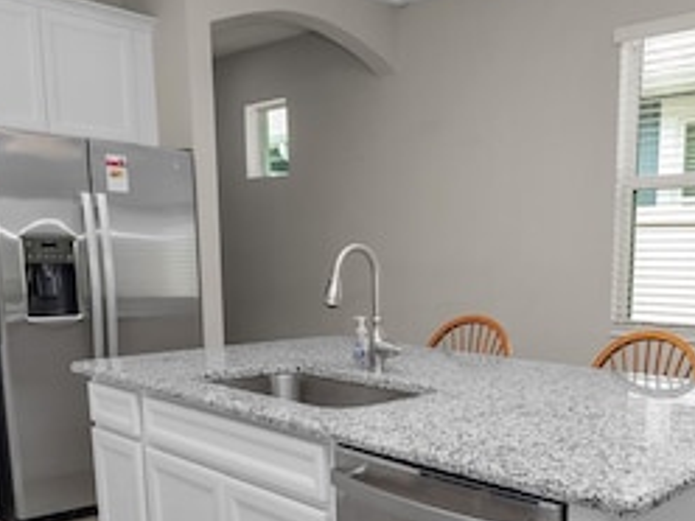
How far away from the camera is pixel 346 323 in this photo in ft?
16.7

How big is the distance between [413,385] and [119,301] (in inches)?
78.2

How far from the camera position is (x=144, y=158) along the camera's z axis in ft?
12.3

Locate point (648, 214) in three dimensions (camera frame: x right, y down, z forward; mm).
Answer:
(1457, -226, 3485)

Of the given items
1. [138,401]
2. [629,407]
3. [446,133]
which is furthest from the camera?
[446,133]

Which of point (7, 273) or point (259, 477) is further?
point (7, 273)

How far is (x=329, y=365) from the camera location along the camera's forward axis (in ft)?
7.78

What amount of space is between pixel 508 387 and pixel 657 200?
1967 millimetres

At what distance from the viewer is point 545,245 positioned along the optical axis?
3.88m

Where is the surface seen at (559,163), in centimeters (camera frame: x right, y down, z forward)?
(110, -49, 382)

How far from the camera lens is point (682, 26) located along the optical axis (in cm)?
332

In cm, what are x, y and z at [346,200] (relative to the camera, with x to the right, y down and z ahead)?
(4, -36, 511)

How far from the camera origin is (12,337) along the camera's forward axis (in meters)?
3.36

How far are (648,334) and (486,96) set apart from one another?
7.02ft

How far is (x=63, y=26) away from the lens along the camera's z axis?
3.96 meters

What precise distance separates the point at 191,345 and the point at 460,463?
9.26 feet

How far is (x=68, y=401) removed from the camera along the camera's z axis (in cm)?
349

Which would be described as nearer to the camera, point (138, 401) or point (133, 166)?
point (138, 401)

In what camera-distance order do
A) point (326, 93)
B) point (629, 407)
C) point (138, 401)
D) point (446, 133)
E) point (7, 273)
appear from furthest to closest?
point (326, 93) → point (446, 133) → point (7, 273) → point (138, 401) → point (629, 407)

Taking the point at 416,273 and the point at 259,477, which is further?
the point at 416,273

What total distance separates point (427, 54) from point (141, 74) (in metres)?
1.53

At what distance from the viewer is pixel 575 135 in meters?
3.75

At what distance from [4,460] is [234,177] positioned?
3165mm
